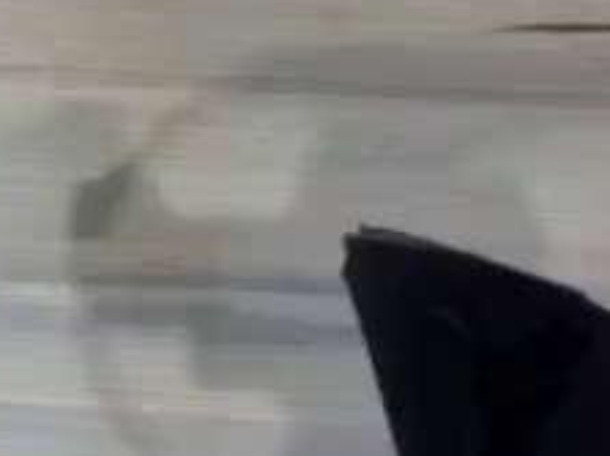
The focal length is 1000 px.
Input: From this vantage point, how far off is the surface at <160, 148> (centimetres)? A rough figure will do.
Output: about 44cm
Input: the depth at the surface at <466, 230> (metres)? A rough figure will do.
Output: about 0.46m
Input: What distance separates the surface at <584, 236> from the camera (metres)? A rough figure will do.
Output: about 0.46m
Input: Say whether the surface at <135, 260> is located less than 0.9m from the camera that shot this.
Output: yes
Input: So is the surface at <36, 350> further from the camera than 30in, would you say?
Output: no
